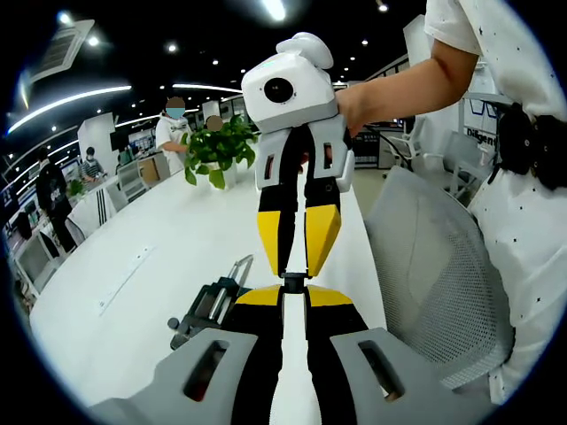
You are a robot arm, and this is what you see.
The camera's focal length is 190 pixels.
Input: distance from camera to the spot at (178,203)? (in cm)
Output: Roughly 71.4 cm.
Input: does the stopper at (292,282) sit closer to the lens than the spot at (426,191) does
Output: Yes.
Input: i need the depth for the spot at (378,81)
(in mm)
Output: Roughly 178 mm.
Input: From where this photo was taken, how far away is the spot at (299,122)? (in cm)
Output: Roughly 15.0 cm.
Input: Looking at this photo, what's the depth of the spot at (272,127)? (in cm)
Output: Roughly 15.7 cm.
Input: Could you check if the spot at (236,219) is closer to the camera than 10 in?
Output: No.
